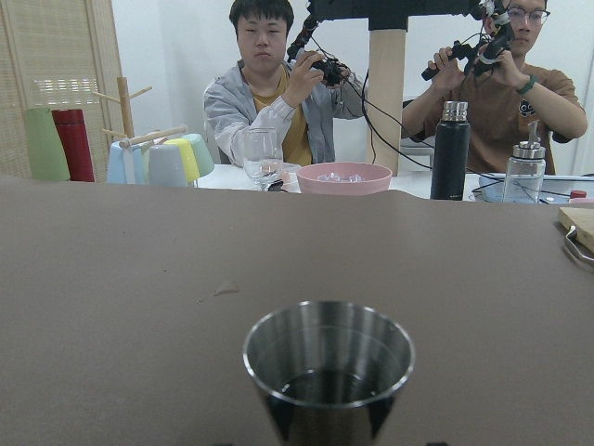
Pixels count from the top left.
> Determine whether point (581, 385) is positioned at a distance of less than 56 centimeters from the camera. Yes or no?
Yes.
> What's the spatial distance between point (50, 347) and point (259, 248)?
About 23.0 centimeters.
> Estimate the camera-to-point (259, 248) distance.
About 49.1 centimeters.
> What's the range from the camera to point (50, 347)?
About 31.9 centimeters.
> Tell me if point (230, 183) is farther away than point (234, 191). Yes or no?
Yes.
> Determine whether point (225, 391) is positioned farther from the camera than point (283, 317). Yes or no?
Yes.
